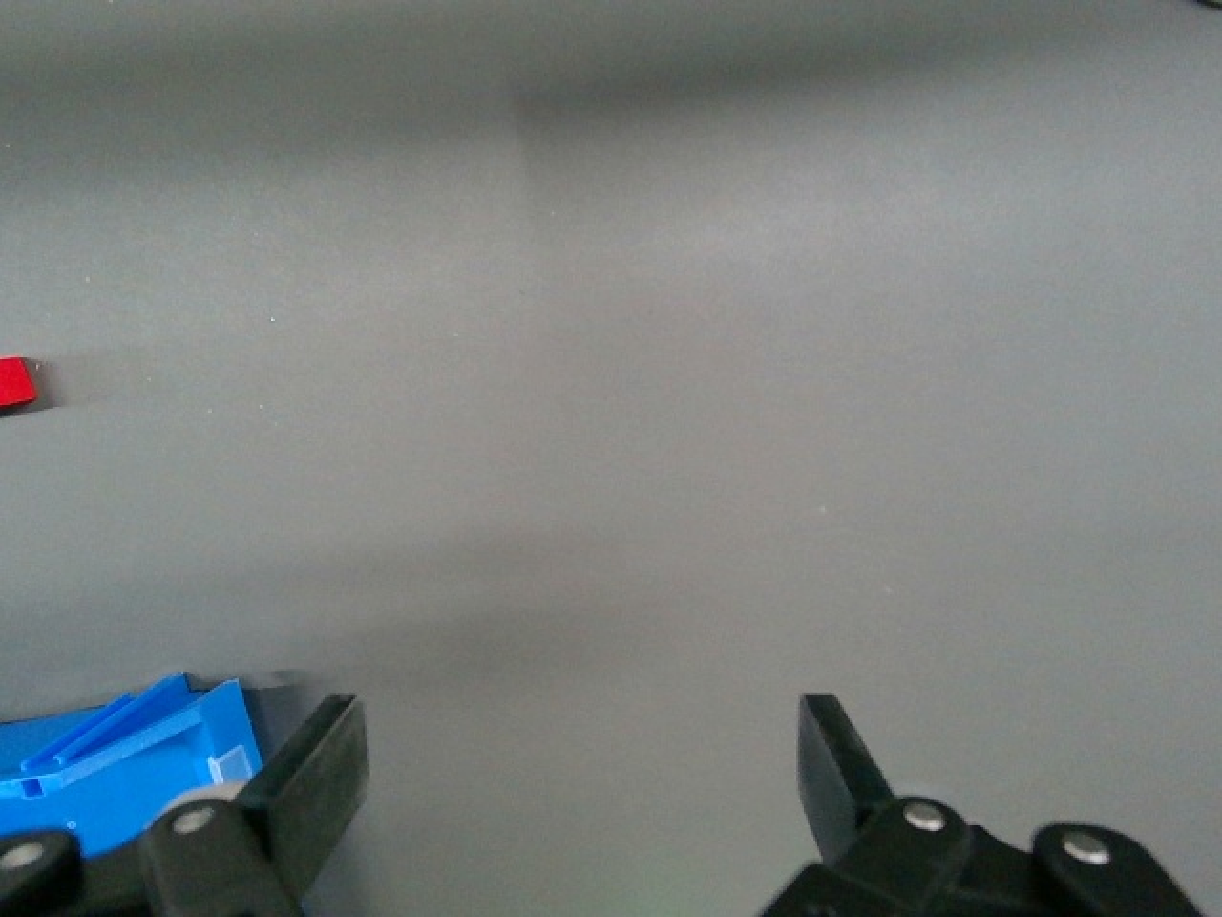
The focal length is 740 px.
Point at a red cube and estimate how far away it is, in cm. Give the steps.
Position in the image: (16, 383)
Opposite edges: (19, 358), (19, 405)
Span in pixels = 405 - 358 = 47 px
Real span ≈ 3.8 cm
Depth = focal length · real span / span in pixels = 740 · 3.8 / 47 = 59.8 cm
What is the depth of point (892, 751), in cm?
61.7
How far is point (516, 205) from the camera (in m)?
0.547
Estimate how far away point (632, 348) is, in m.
0.563
